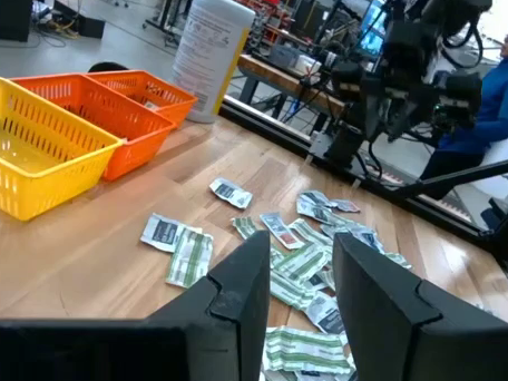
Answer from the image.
Relative to the gripper, the yellow slotted plastic tray located at x=49, y=150 is on the left.
The forward offset of the yellow slotted plastic tray located at x=49, y=150 from the gripper's fingertips along the tool axis is 10.8 inches.
